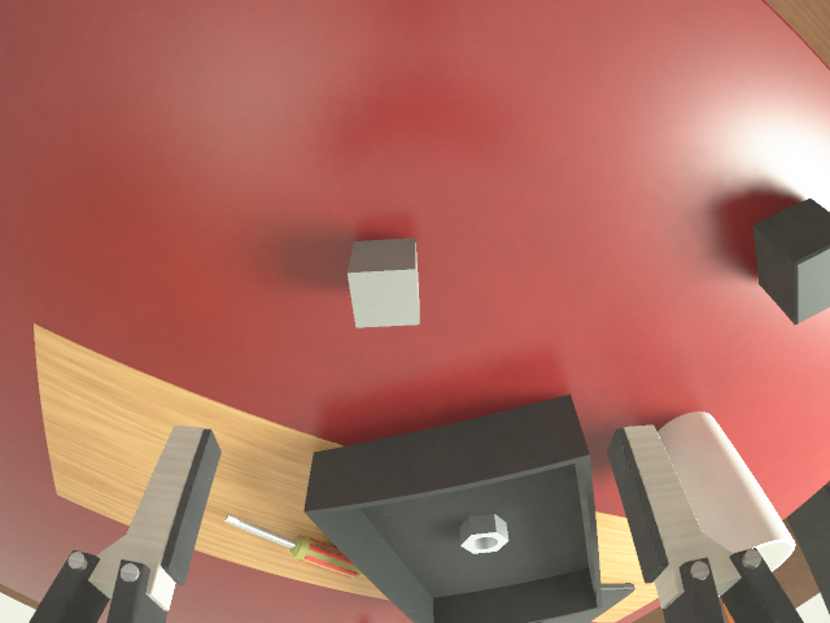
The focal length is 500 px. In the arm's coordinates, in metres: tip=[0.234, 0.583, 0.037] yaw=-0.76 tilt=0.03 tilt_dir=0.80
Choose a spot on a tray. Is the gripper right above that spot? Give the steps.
Tray: at (429, 527)
Where the gripper would land: (413, 232)
Error right in the image ~ 0.014 m
Error up in the image ~ -0.248 m
Image right, in the arm's axes = (cos(yaw), sin(yaw)) = (cos(-0.76), sin(-0.76)) = (0.725, -0.689)
Image up, in the arm's axes = (-sin(yaw), cos(yaw)) = (0.689, 0.725)
Move = error right * image right + error up * image up = 0.014 * (0.725, -0.689) + (-0.248) * (0.689, 0.725) = (-0.161, -0.189) m
New position = tip + move = (0.234, 0.583) + (-0.161, -0.189) = (0.073, 0.394) m
Distance to move = sqrt((-0.161)**2 + (-0.189)**2) = 0.248 m
Lined up (within 0.02 m)? 0.248 >= 0.02, so no
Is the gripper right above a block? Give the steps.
Block: at (384, 283)
Where the gripper would land: (413, 232)
Error right in the image ~ -0.013 m
Error up in the image ~ -0.010 m
Image right, in the arm's axes = (cos(yaw), sin(yaw)) = (cos(-0.76), sin(-0.76)) = (0.725, -0.689)
Image up, in the arm's axes = (-sin(yaw), cos(yaw)) = (0.689, 0.725)
Move = error right * image right + error up * image up = -0.013 * (0.725, -0.689) + (-0.010) * (0.689, 0.725) = (-0.016, 0.002) m
New position = tip + move = (0.234, 0.583) + (-0.016, 0.002) = (0.218, 0.585) m
Distance to move = sqrt((-0.016)**2 + 0.002**2) = 0.016 m
Lined up (within 0.02 m)? 0.016 < 0.02, so yes
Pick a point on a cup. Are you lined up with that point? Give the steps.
Cup: at (724, 489)
Where the gripper would land: (413, 232)
Error right in the image ~ 0.181 m
Error up in the image ~ -0.123 m
Image right, in the arm's axes = (cos(yaw), sin(yaw)) = (cos(-0.76), sin(-0.76)) = (0.725, -0.689)
Image up, in the arm's axes = (-sin(yaw), cos(yaw)) = (0.689, 0.725)
Move = error right * image right + error up * image up = 0.181 * (0.725, -0.689) + (-0.123) * (0.689, 0.725) = (0.046, -0.214) m
New position = tip + move = (0.234, 0.583) + (0.046, -0.214) = (0.280, 0.369) m
Distance to move = sqrt(0.046**2 + (-0.214)**2) = 0.219 m
Lined up (within 0.02 m)? 0.219 >= 0.02, so no
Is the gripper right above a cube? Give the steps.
Cube: at (804, 258)
Where the gripper would land: (413, 232)
Error right in the image ~ 0.184 m
Error up in the image ~ 0.016 m (measured parallel to the ground, though from here the point appears below the landing spot)
Image right, in the arm's axes = (cos(yaw), sin(yaw)) = (cos(-0.76), sin(-0.76)) = (0.725, -0.689)
Image up, in the arm's axes = (-sin(yaw), cos(yaw)) = (0.689, 0.725)
Move = error right * image right + error up * image up = 0.184 * (0.725, -0.689) + 0.016 * (0.689, 0.725) = (0.144, -0.115) m
New position = tip + move = (0.234, 0.583) + (0.144, -0.115) = (0.378, 0.468) m
Distance to move = sqrt(0.144**2 + (-0.115)**2) = 0.184 m
Lined up (within 0.02 m)? 0.184 >= 0.02, so no
